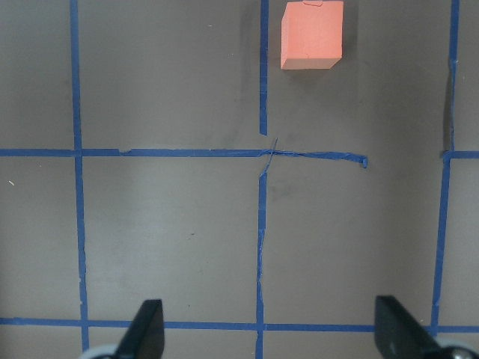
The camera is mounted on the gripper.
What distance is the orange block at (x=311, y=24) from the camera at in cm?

Maybe 37.5cm.

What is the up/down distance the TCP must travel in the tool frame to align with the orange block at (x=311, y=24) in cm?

Approximately 20.3cm up.

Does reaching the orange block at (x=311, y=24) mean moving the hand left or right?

Easy: right.

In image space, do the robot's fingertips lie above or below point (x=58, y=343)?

In the photo, the robot's fingertips are above point (x=58, y=343).

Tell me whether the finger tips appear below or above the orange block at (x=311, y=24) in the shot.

In the shot, the finger tips are below the orange block at (x=311, y=24).

